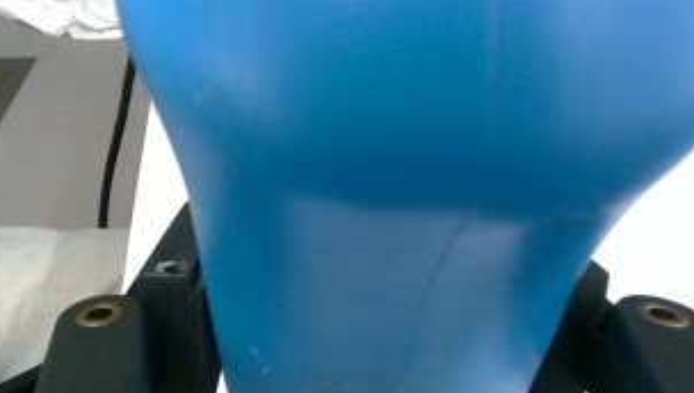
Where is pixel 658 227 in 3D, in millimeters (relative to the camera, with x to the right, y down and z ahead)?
(208, 21, 350)

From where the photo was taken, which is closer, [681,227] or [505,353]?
[505,353]

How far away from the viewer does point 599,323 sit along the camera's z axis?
80mm

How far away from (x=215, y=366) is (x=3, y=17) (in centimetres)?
219.2

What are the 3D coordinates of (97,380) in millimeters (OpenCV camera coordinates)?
(-29, 21, 54)

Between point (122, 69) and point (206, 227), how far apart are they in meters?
1.72

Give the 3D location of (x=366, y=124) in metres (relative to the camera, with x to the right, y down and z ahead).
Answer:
(0.001, -0.005, 0.038)

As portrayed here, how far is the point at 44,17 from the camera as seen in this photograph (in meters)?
1.69

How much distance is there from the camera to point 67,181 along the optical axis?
1202 millimetres

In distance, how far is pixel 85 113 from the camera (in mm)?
1391

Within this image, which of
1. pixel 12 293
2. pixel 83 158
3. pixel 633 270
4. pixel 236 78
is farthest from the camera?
pixel 83 158

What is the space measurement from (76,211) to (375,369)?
126.4 centimetres

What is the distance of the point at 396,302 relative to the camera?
0.171 feet

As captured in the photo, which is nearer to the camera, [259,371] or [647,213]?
[259,371]

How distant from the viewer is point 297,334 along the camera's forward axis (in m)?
0.06

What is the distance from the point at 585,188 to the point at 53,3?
210.3 cm

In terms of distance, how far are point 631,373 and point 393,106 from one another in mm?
52

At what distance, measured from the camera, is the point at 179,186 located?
1.105 feet

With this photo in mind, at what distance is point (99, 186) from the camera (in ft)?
3.94

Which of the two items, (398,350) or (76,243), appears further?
(76,243)

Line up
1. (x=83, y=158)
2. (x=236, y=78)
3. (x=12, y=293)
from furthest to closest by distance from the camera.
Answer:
(x=83, y=158)
(x=12, y=293)
(x=236, y=78)

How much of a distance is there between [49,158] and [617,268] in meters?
1.34

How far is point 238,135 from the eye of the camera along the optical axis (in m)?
0.04
